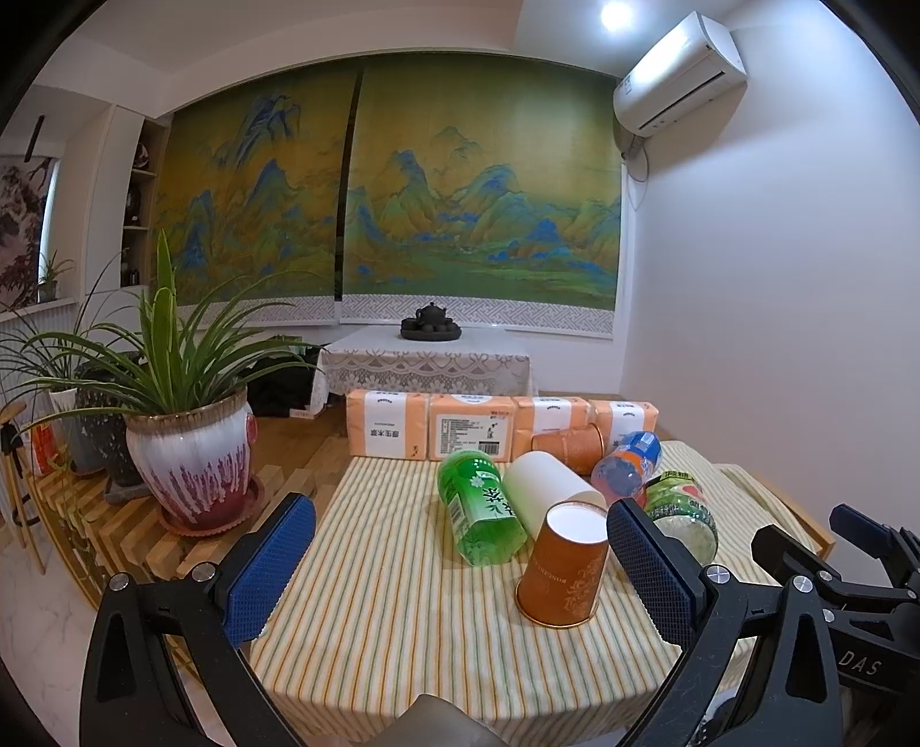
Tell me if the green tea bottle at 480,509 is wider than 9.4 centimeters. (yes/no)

No

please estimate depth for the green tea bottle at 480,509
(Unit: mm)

284 millimeters

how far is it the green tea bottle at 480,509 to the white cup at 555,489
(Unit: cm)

6.9 centimeters

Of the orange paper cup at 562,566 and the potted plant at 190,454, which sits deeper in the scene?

The potted plant

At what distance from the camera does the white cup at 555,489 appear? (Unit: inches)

11.7 inches

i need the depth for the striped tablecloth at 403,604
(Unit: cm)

24.0 centimeters

